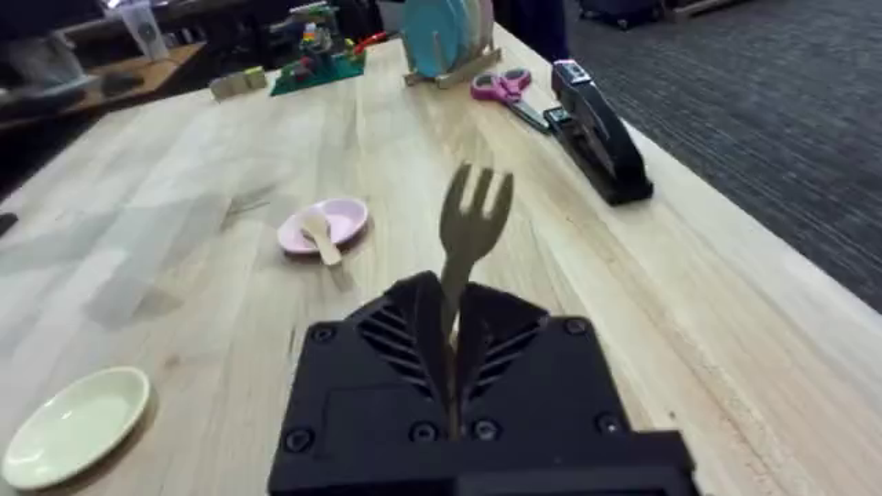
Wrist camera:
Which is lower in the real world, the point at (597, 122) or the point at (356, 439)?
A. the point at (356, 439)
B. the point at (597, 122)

B

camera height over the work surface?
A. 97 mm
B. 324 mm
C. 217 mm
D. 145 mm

C

